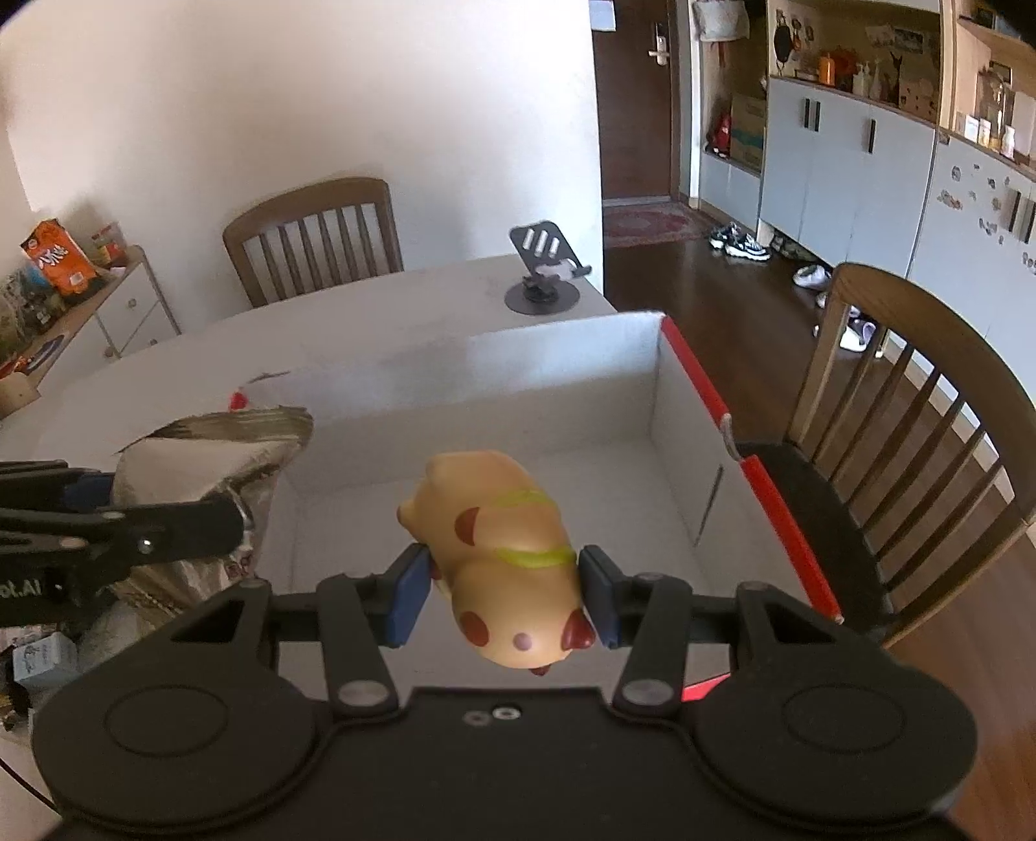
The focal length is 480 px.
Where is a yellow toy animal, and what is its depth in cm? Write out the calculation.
Position in the image: (494, 535)
Endpoints: (442, 591), (561, 524)
Apparent size = sqrt((561 - 442)^2 + (591 - 524)^2) = 137 px
Real size: about 4.0 cm
Depth = focal length * real size / apparent size = 480 * 4.0 / 137 = 14.0 cm
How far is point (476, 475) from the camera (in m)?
0.14
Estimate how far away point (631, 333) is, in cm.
28.9
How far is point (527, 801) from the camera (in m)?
0.04
